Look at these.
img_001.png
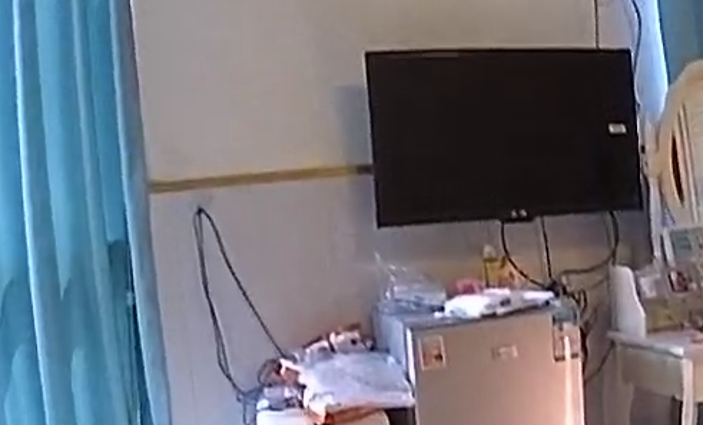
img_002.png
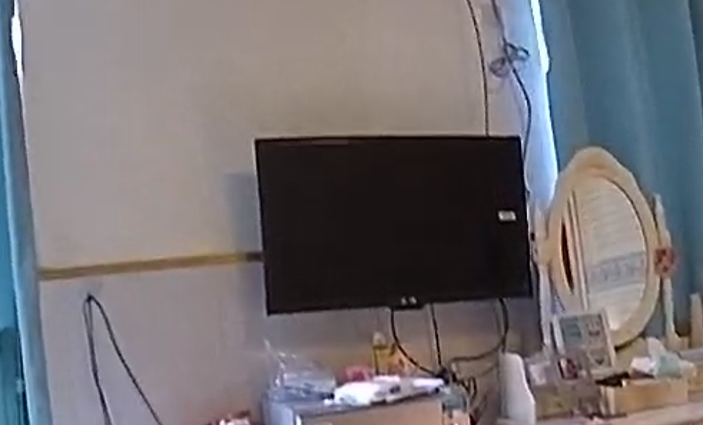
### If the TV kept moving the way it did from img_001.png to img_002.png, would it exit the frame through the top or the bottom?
the bottom

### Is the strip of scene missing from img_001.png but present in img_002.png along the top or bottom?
top

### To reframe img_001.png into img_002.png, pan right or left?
right

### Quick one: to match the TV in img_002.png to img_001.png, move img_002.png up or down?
up

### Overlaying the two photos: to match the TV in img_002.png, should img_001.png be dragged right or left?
left

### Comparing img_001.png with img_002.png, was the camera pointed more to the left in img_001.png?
yes

